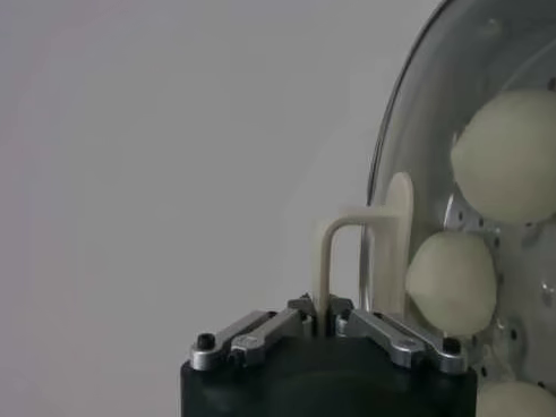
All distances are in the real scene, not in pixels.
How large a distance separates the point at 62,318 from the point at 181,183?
10.39 inches

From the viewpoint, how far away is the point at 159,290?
1.768 ft

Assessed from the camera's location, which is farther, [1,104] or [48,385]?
[48,385]

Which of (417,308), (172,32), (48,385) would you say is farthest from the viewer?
(48,385)

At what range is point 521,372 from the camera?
21.0 centimetres

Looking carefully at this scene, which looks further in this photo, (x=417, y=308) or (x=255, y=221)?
(x=255, y=221)

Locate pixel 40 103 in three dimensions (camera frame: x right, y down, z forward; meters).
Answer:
(-0.303, -0.134, 0.496)

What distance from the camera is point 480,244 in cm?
25.0

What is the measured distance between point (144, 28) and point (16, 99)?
7.35 inches

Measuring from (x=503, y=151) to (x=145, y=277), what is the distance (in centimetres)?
47.9

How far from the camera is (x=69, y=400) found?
570mm

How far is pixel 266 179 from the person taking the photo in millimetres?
514

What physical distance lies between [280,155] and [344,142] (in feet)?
0.298

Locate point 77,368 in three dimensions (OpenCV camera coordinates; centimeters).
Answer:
(-29.3, 23.5, 56.4)

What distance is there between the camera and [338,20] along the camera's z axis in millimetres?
481

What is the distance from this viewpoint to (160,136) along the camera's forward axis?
0.502m

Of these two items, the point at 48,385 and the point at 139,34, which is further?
the point at 48,385

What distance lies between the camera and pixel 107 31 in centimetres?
47.9

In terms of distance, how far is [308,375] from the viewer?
138mm

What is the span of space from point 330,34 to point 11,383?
0.667 meters

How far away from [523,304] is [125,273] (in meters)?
0.486

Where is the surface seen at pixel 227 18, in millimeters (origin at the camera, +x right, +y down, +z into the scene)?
(-64, -240, 476)

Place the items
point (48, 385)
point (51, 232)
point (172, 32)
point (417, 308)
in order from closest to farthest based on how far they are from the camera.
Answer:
point (417, 308), point (172, 32), point (51, 232), point (48, 385)
